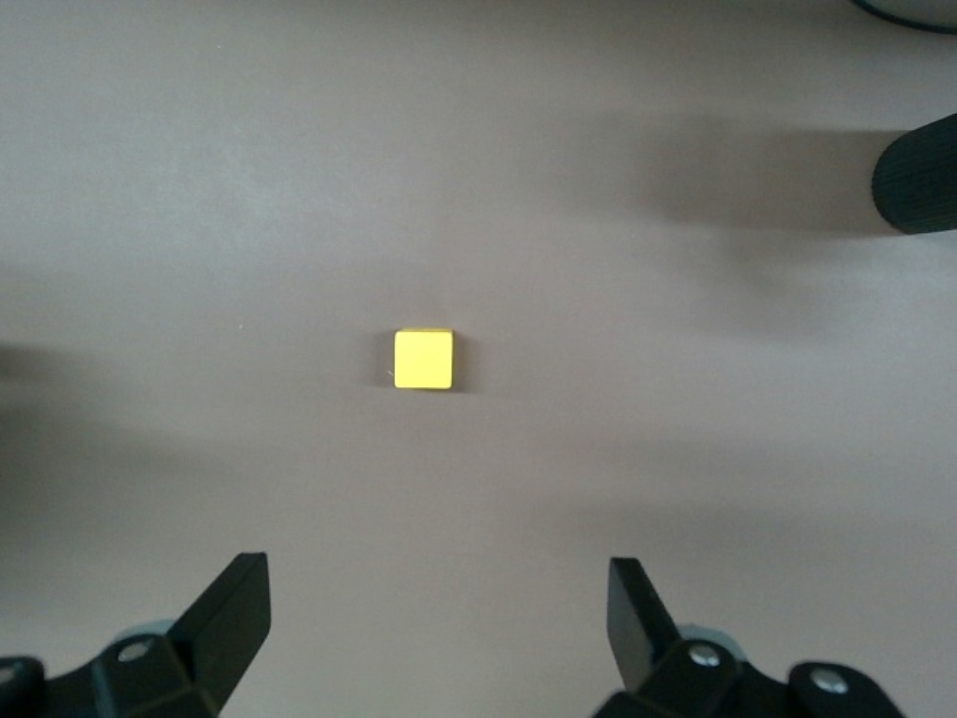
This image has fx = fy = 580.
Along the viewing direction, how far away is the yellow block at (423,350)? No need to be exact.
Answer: 50 cm
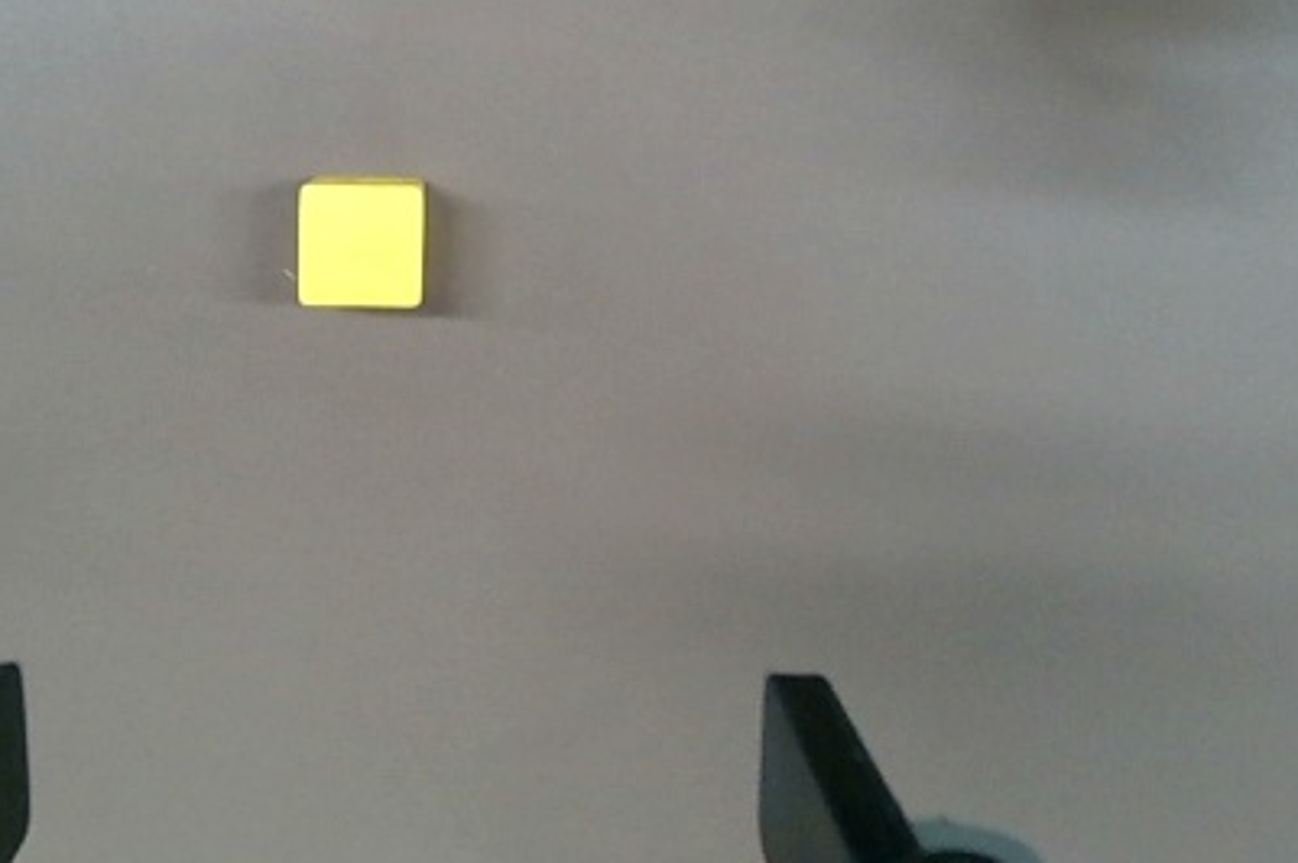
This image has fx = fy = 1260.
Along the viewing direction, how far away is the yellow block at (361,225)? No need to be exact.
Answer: 50 cm
